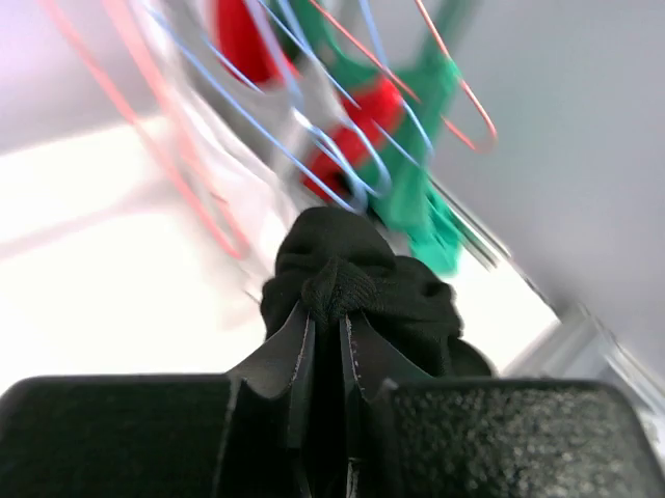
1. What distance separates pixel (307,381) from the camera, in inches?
2.9
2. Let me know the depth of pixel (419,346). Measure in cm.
13.3
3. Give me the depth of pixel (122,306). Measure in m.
0.533
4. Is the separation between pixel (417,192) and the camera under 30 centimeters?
no
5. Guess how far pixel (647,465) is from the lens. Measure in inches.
1.2
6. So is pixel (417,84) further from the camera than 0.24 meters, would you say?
yes
